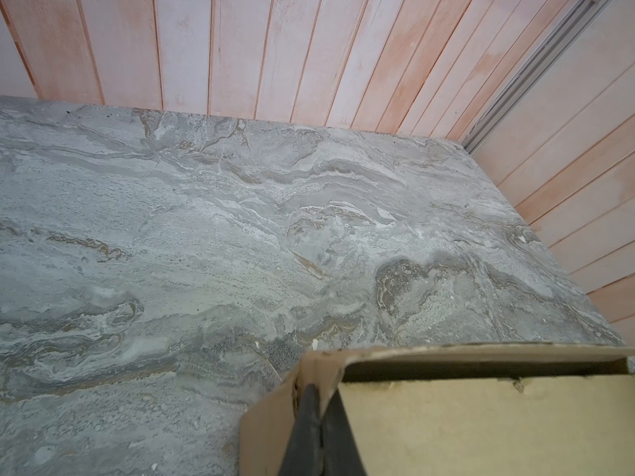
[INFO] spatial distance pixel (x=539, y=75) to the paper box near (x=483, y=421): 81 cm
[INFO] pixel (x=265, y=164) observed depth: 42 cm
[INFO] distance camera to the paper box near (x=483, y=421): 12 cm
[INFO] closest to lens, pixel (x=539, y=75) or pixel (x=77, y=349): pixel (x=77, y=349)
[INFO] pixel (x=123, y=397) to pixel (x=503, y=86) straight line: 91 cm
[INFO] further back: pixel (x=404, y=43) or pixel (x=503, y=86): pixel (x=503, y=86)
